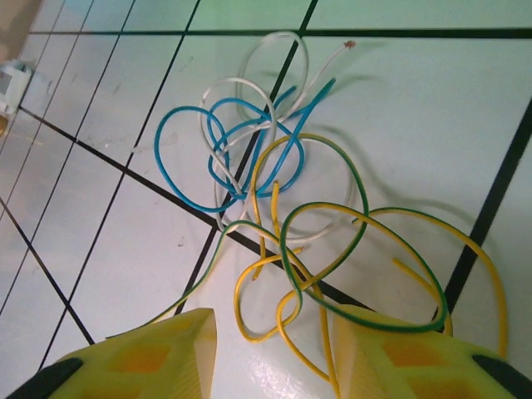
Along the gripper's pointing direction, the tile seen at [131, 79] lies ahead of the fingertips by 194 mm.
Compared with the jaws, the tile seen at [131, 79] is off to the left.
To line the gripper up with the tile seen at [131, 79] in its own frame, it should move 104 mm left and 46 mm up.
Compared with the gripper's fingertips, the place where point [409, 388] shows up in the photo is lower.
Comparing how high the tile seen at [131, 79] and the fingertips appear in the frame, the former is higher.
